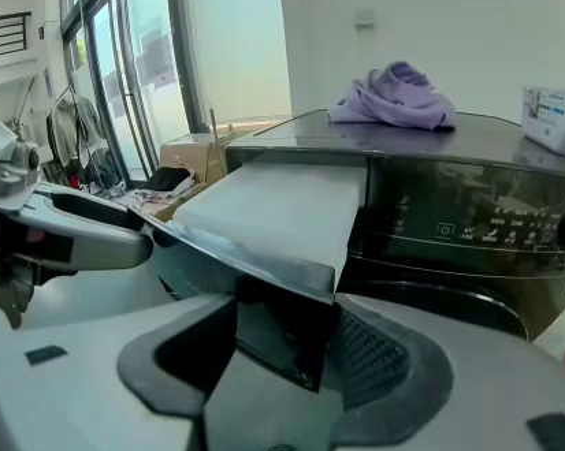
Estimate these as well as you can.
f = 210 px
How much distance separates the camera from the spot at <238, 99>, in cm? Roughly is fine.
Its depth is about 125 centimeters.
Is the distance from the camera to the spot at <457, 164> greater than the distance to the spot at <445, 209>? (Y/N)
N
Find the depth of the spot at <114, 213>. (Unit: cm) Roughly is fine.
Depth: 18 centimeters.
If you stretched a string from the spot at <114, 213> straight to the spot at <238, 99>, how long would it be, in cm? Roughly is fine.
roughly 138 centimeters
